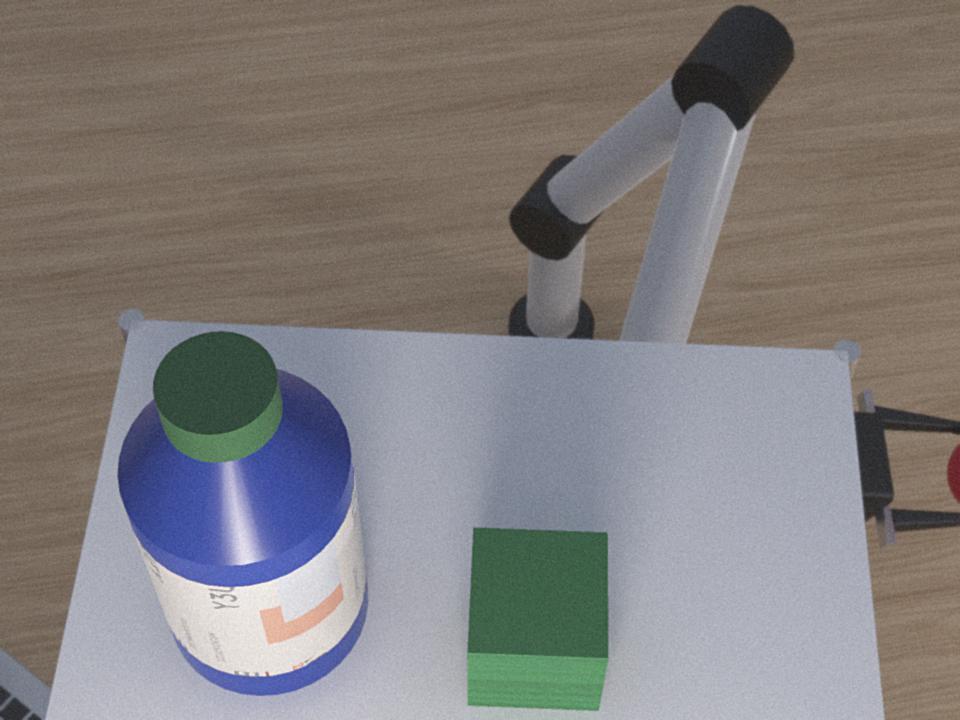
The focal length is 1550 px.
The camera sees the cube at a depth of 43 cm.
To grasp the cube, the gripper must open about 4 cm.
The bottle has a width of 6 cm.
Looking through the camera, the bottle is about 39 cm away.
